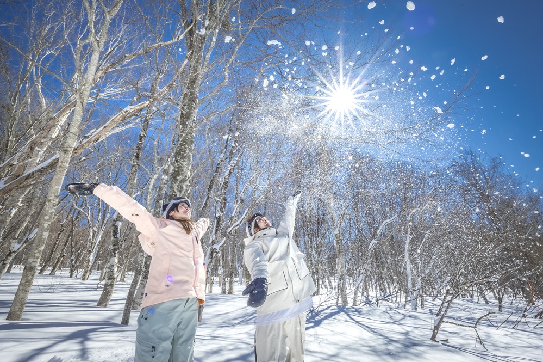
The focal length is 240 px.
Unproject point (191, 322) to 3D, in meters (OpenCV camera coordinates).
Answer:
(-0.69, 1.23, 2.06)

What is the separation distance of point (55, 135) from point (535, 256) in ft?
63.8

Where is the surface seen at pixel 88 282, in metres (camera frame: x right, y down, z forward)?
(-10.62, 5.86, 13.73)

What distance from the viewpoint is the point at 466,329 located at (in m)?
5.77

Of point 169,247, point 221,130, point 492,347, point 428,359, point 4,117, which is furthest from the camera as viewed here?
point 4,117

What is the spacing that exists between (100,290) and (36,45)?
9.77 metres

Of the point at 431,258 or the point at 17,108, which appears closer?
the point at 17,108

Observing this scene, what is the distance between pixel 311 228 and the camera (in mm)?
14116

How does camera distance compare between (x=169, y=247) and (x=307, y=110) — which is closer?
(x=169, y=247)

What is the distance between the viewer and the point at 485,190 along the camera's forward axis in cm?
1368

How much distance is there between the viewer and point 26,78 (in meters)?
7.22

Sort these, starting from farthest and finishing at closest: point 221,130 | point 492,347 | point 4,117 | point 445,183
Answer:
point 445,183
point 4,117
point 221,130
point 492,347

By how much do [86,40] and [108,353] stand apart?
5.19 metres

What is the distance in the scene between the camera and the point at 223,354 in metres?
3.17

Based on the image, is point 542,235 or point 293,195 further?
point 542,235

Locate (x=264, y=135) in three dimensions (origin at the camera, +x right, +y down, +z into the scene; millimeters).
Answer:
(-229, -1622, 8380)

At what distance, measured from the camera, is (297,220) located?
591 inches

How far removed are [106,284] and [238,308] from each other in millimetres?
4342

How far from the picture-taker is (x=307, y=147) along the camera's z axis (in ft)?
36.3

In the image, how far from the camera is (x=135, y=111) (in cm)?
570

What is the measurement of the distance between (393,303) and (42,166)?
1500 centimetres

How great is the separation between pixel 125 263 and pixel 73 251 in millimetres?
5223

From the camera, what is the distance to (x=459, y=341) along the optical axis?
185 inches
